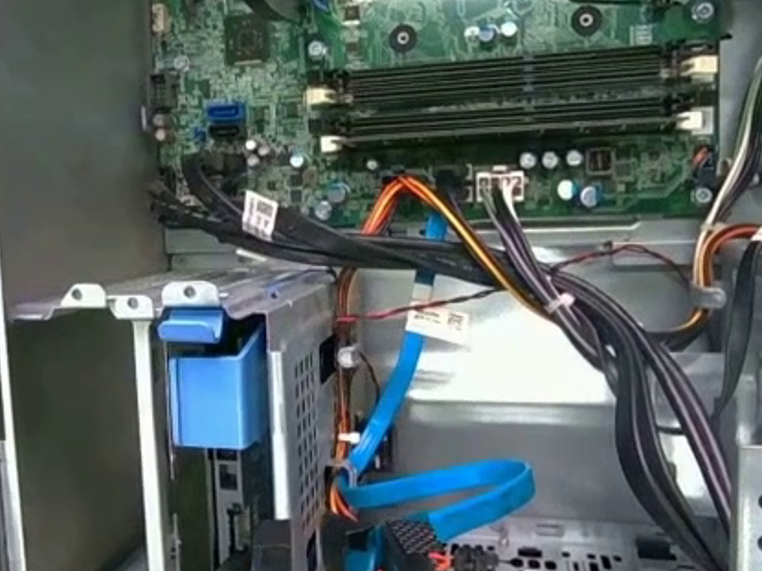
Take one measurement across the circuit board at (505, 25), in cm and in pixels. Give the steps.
Physical span ≈ 24.3 cm
Edges: (153, 25), (720, 25)
Span in pixels = 720 - 153 = 567 px
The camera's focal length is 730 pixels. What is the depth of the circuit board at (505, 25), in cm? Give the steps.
Depth = focal length × physical span / span in pixels = 730 × 24.3 / 567 = 31.3 cm
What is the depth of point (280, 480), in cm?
21.5
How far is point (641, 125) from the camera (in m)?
0.281
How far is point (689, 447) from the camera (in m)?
0.224
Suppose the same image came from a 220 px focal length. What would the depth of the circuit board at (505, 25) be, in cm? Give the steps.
Depth = focal length × physical span / span in pixels = 220 × 24.3 / 567 = 9.4 cm
